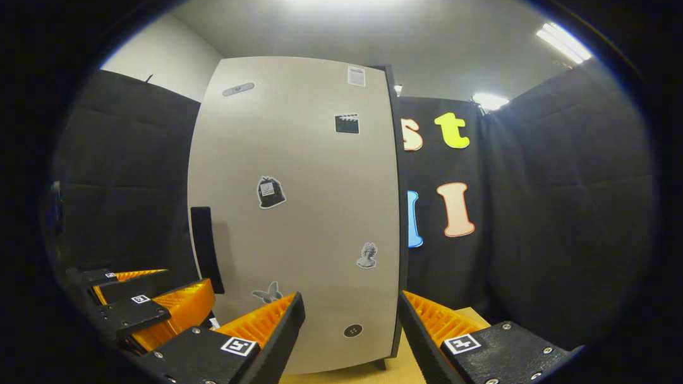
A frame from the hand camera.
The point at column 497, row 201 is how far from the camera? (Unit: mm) I'd estimate 804 millimeters.
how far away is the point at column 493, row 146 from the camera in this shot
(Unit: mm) 892 millimeters, roughly.
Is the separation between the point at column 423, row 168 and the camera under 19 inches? Nope.
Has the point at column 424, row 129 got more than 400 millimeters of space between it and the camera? Yep.
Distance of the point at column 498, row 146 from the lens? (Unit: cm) The depth is 85.8 centimeters.
